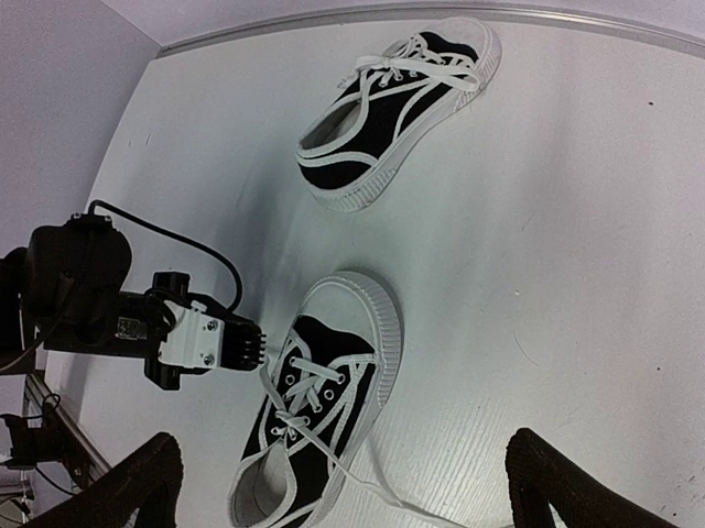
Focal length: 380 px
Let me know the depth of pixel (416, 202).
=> 338 millimeters
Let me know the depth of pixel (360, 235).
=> 354 millimeters
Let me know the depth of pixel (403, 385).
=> 308 millimeters
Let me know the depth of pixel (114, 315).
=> 226 millimeters
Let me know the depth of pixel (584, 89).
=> 287 millimeters
